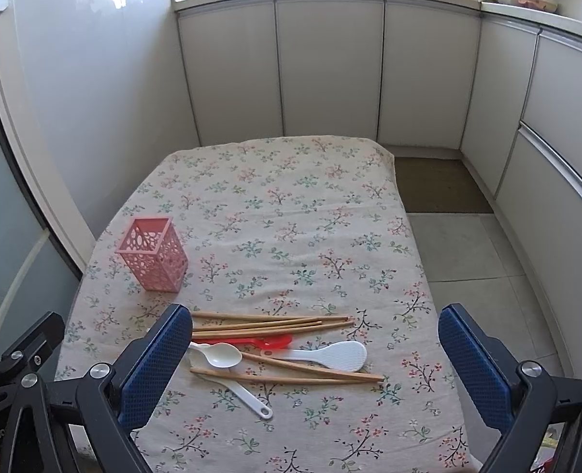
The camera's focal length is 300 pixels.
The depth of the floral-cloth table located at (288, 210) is 578 millimetres.
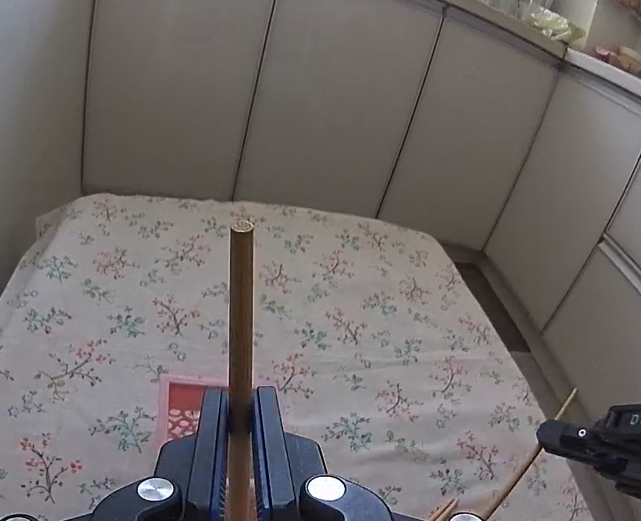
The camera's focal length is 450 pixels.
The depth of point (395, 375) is 490 millimetres.
